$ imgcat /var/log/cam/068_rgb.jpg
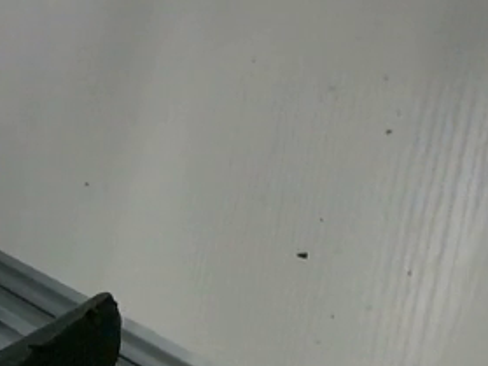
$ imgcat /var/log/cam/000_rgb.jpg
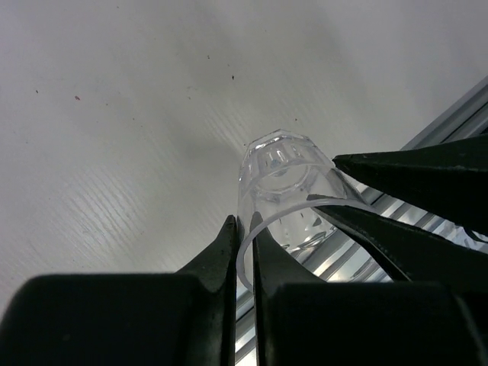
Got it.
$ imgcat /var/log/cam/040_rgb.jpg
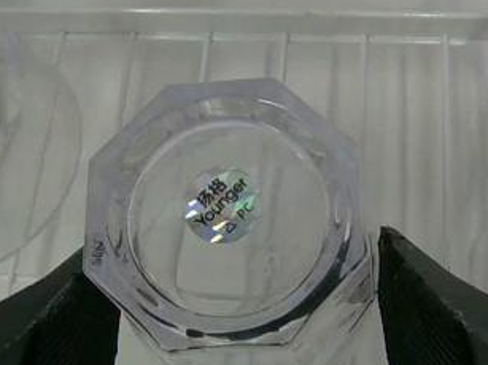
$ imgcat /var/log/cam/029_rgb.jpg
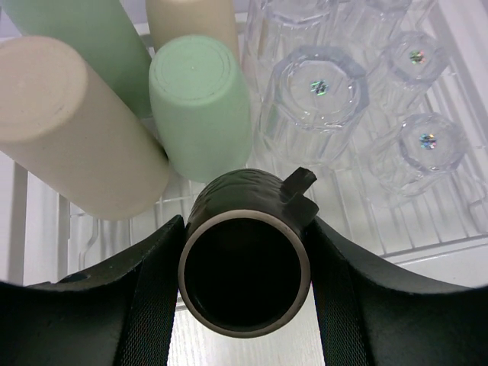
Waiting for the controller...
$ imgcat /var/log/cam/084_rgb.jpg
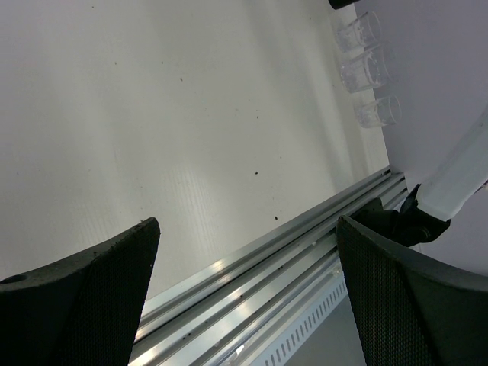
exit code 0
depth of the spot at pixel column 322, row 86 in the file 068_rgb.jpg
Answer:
About 34.2 centimeters
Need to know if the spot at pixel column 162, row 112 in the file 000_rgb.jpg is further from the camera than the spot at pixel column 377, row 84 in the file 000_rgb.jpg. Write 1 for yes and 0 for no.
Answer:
0
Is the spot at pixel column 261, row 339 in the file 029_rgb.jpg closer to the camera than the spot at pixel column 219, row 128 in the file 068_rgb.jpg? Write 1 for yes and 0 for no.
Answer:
1
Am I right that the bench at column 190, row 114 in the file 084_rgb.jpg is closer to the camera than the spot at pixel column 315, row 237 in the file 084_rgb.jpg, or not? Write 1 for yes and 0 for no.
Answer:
1
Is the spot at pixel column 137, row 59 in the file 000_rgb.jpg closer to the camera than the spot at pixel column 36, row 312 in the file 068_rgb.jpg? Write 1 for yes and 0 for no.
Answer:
1
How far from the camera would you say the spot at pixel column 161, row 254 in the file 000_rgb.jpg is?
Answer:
About 25.3 centimeters
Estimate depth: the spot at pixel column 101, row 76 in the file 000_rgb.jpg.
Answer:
About 22.5 centimeters
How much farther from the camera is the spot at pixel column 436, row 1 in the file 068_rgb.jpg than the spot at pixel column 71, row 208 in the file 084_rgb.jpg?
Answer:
6.3 centimeters
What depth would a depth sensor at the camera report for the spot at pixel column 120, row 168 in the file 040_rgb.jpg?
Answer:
About 11.8 centimeters
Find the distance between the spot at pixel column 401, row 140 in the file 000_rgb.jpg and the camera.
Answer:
About 31.1 centimeters
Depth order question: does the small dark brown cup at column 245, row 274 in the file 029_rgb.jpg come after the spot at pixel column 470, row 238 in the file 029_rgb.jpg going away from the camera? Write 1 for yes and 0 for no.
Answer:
0
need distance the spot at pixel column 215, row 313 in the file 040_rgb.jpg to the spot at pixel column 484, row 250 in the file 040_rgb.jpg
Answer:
About 14.2 centimeters
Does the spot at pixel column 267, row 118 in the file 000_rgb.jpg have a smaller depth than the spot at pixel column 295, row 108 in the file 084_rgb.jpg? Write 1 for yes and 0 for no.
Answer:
1
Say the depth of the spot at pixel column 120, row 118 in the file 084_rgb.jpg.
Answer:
About 27.8 centimeters
